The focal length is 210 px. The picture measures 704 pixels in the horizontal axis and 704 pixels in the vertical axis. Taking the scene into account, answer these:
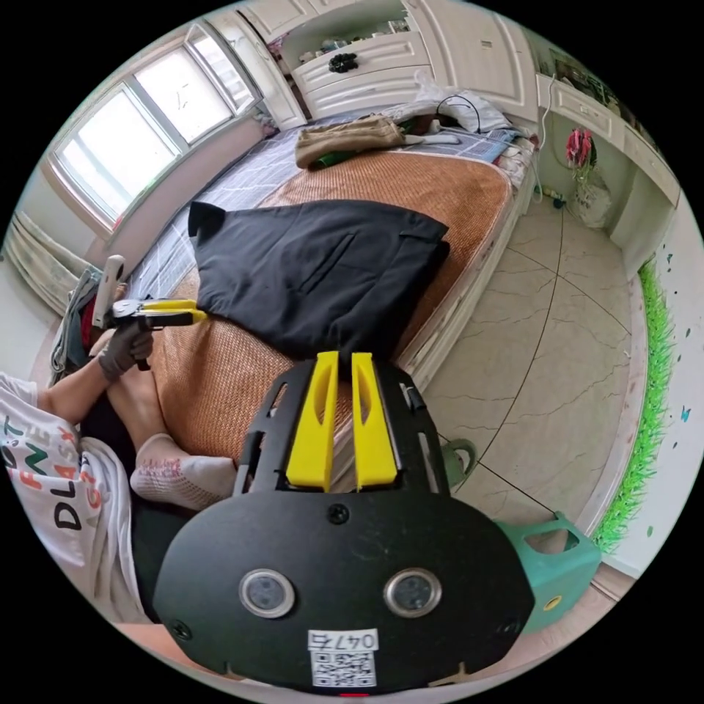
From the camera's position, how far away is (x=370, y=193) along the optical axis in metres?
0.328

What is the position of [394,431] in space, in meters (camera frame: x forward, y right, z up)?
(0.074, 0.015, -0.028)

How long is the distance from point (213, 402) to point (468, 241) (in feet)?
1.343

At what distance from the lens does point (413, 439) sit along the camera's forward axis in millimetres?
71

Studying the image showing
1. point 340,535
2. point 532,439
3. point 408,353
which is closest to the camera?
point 340,535

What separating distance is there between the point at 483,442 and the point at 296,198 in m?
0.845

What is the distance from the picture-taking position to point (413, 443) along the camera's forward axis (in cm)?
7.0

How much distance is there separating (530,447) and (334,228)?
0.764 metres

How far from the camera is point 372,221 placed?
9.67 inches

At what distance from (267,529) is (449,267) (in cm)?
27.9

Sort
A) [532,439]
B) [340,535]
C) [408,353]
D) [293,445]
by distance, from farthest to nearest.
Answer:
[532,439] > [408,353] > [293,445] > [340,535]

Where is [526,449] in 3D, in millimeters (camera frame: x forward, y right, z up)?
(465, 528, -282)

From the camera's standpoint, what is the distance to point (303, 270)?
25.1cm

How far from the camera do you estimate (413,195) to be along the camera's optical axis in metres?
0.294

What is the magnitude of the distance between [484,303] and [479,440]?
1.594 feet

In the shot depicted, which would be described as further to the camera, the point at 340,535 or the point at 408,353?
the point at 408,353

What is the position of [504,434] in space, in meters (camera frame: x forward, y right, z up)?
(0.503, 0.456, -0.232)

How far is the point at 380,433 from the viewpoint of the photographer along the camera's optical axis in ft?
0.243

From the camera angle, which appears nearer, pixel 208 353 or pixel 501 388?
pixel 208 353

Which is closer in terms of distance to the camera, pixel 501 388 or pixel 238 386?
pixel 238 386

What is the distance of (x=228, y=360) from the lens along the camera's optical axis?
0.255m

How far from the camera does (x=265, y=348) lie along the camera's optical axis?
0.796 ft

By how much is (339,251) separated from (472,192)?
28.7 cm
